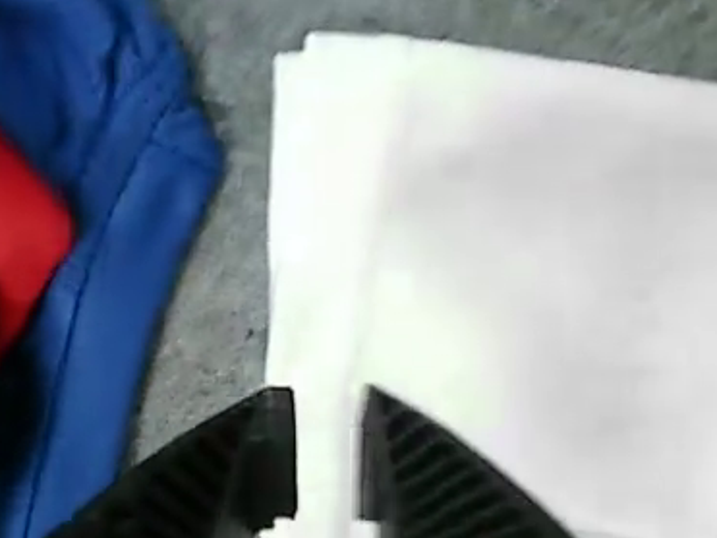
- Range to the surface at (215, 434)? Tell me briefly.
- Roughly 117 millimeters from the viewpoint.
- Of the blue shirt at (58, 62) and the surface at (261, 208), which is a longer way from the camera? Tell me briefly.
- The surface at (261, 208) is the farther one.
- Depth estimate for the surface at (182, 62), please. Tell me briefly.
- 157 millimeters or so.
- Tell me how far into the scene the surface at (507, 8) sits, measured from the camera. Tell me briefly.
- I'd say 161 millimeters.
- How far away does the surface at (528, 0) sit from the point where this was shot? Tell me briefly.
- It's roughly 160 millimeters from the lens.
